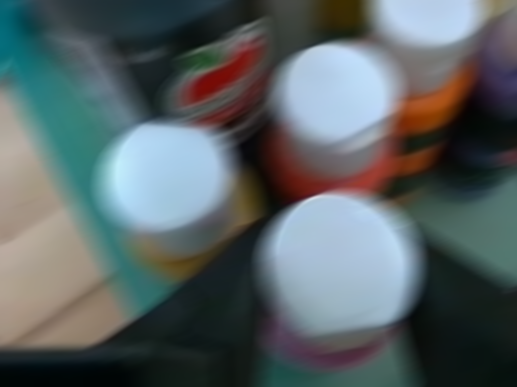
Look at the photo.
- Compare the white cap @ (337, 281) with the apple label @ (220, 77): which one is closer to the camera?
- the white cap
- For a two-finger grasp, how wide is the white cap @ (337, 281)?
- 0.026 m
